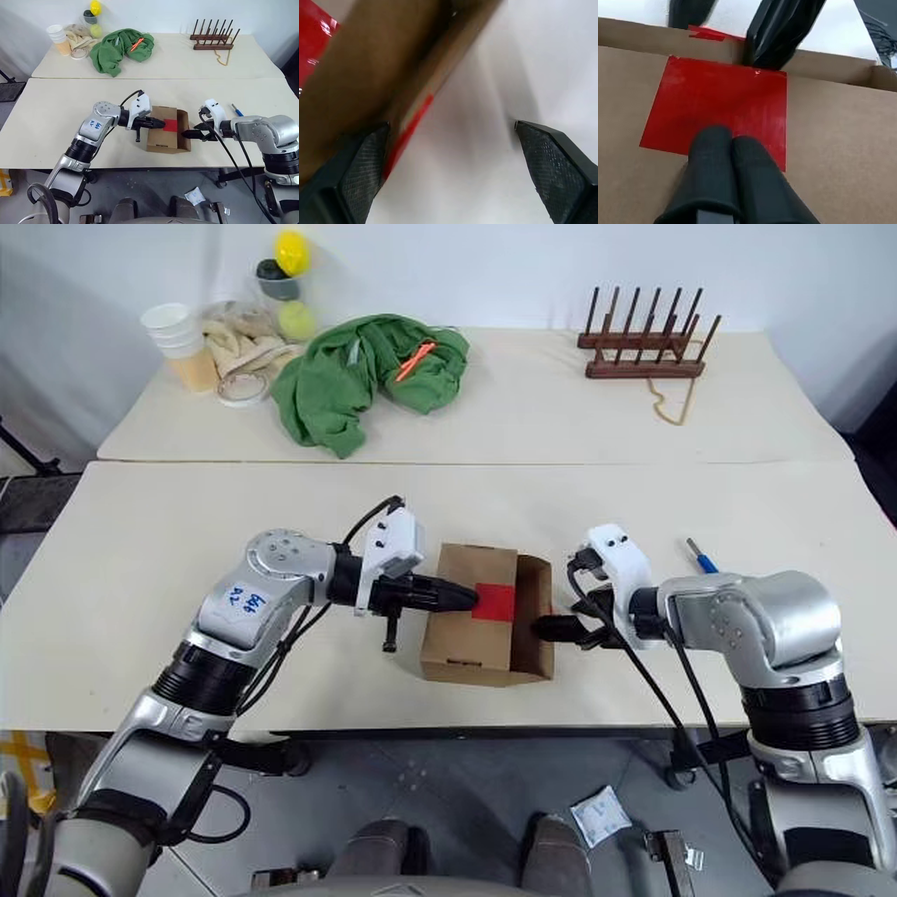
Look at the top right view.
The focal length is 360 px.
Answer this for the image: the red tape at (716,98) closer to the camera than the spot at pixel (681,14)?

Yes

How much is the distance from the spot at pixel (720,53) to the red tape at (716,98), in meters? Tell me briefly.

Between the spot at pixel (720,53) and the red tape at (716,98), the distance is 0.057 m.

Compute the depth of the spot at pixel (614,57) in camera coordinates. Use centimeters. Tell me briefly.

The depth of the spot at pixel (614,57) is 13.8 cm.

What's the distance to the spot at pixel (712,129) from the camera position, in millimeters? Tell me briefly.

The depth of the spot at pixel (712,129) is 106 mm.

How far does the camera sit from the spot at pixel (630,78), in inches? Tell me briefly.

The spot at pixel (630,78) sits 5.1 in from the camera.

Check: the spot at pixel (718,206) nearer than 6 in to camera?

Yes

